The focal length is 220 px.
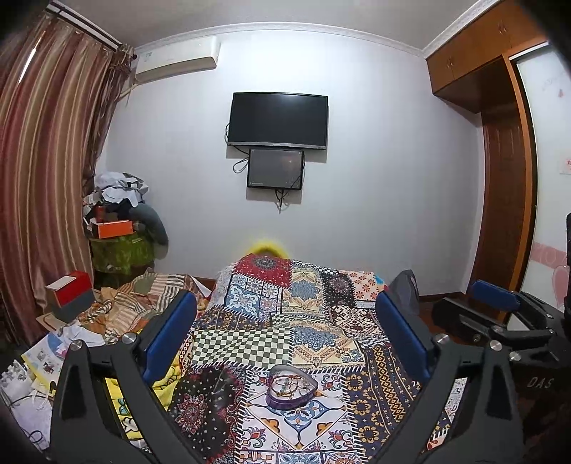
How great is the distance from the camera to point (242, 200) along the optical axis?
1.65 metres

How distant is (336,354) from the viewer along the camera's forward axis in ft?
1.44

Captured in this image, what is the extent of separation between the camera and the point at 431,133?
159.3 cm

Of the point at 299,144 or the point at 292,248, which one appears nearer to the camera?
the point at 299,144

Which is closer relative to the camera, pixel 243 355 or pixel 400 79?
pixel 243 355

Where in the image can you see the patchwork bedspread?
(321,321)

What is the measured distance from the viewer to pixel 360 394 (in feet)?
1.10

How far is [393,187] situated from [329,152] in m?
0.62

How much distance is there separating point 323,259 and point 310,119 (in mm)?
1110

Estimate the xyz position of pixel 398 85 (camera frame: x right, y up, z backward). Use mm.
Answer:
(1057, 1355, -1525)

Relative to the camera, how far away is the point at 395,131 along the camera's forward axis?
1.59 metres

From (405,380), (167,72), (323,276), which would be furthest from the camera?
(167,72)

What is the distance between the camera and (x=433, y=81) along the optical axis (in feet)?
4.72

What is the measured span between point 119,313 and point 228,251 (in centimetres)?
109.1

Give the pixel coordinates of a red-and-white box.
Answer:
(70, 291)

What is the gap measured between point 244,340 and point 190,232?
140.3cm

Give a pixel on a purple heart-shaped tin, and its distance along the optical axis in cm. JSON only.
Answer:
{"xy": [292, 390], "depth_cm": 32.1}

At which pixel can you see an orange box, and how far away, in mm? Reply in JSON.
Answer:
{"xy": [114, 228], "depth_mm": 1185}

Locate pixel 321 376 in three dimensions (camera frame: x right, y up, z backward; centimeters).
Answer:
(7.4, -31.4, -38.9)

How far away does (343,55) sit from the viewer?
1.48m

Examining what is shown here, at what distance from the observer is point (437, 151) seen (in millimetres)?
1617
